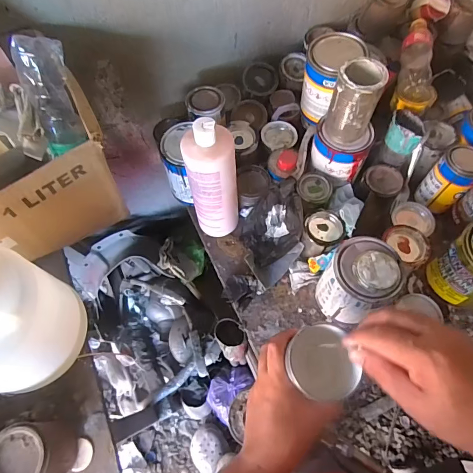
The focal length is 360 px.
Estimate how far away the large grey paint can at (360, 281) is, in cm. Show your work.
Edge pixels: (318, 280), (406, 280)
Physical span ≈ 14.1 cm
Span in pixels = 406 − 318 = 88 px
Depth = focal length × physical span / span in pixels = 360 × 14.1 / 88 = 57.7 cm
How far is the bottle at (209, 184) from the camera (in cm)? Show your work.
Edge pixels: (204, 116), (216, 237)
Physical span ≈ 19.9 cm
Span in pixels = √((216 − 204)² + (237 − 116)²) = 122 px
Depth = focal length × physical span / span in pixels = 360 × 19.9 / 122 = 58.7 cm
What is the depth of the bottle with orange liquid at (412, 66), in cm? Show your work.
Edge pixels: (425, 20), (408, 110)
Physical span ≈ 17.4 cm
Span in pixels = √((425 − 408)² + (110 − 20)²) = 92 px
Depth = focal length × physical span / span in pixels = 360 × 17.4 / 92 = 68.1 cm
